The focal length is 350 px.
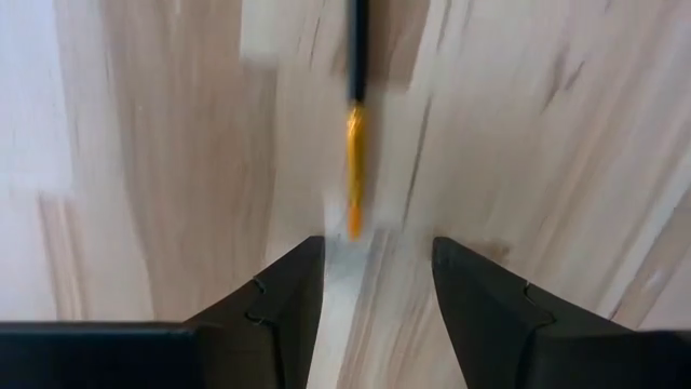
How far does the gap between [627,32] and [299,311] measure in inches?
4.13

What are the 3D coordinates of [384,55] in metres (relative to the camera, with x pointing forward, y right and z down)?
(0.088, 0.009, -0.036)

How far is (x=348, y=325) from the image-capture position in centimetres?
12.0

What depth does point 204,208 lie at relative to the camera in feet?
0.34

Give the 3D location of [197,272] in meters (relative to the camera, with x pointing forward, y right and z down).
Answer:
(0.111, -0.048, 0.024)

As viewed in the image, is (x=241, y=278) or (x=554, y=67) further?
(x=241, y=278)

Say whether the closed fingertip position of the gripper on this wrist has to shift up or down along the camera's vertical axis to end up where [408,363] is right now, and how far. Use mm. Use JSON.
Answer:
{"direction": "down", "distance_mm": 41}

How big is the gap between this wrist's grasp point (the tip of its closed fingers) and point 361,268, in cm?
0.7

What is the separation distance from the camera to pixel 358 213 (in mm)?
103

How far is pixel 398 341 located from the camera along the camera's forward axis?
123mm

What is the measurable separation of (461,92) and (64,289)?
0.14 meters

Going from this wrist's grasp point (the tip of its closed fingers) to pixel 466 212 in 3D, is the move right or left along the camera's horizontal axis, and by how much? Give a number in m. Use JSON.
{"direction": "right", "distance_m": 0.026}

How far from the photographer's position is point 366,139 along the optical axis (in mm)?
96

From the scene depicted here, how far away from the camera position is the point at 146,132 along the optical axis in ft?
0.31

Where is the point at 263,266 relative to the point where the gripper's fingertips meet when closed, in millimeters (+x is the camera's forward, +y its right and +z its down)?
(1, -37, 3)

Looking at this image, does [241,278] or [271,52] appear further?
[241,278]

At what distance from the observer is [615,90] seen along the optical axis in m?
0.09

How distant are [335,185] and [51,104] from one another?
0.255 feet

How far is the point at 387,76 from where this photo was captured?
0.295 ft

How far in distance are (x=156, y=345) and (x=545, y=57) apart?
0.10m

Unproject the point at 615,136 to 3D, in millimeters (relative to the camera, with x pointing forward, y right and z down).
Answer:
(97, 75, -17)

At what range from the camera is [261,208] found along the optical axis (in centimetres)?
10.3

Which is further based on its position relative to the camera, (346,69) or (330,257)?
(330,257)

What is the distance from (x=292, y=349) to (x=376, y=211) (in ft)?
0.16

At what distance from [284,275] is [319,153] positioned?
3.6 cm
